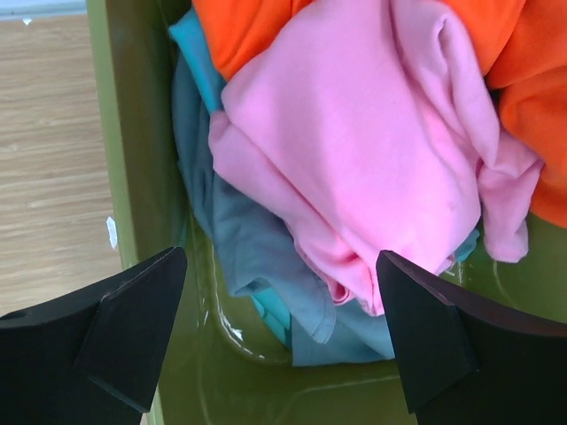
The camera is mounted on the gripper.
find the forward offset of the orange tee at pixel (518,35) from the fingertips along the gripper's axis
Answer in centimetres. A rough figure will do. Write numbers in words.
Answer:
Ten centimetres
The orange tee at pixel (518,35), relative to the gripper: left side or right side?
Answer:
Right
